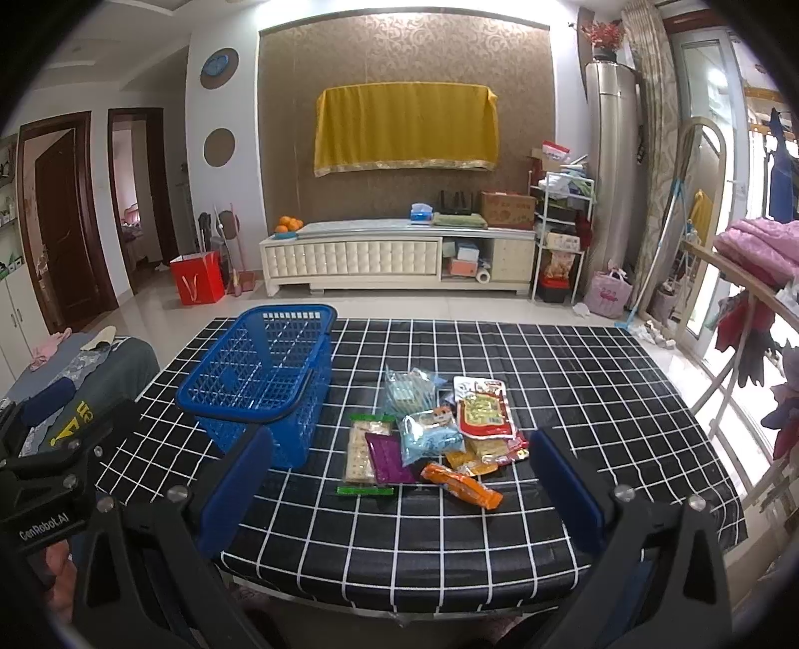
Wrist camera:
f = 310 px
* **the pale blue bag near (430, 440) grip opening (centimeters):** 8
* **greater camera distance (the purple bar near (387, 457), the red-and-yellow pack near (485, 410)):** red-and-yellow pack
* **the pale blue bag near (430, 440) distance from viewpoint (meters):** 0.37
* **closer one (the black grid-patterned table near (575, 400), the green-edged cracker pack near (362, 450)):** green-edged cracker pack
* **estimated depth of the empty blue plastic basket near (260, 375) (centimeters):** 51
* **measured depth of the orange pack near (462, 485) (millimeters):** 324
